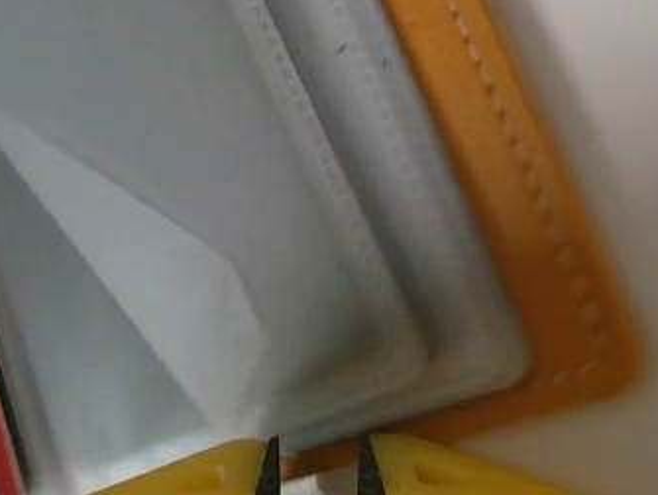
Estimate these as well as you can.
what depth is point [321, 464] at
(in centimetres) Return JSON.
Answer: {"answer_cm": 9.6}
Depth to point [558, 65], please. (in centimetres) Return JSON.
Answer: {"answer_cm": 8.2}
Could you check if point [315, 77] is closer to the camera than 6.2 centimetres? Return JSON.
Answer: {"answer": false}
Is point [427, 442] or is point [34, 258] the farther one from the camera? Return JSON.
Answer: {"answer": "point [34, 258]"}
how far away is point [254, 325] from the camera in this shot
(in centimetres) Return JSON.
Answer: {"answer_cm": 9.2}
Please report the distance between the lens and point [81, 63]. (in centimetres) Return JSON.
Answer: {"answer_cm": 10.2}
